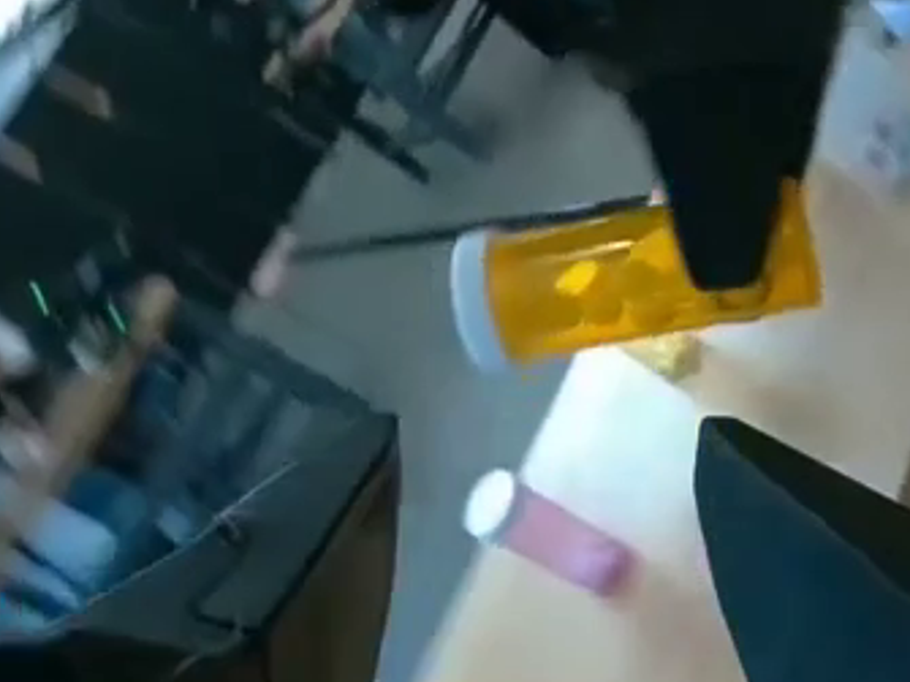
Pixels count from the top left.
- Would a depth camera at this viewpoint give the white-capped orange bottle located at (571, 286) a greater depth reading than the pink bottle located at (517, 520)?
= no
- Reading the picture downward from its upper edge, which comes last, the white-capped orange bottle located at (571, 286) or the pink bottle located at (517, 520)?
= the pink bottle
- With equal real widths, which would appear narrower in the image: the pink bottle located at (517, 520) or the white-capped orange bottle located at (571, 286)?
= the pink bottle
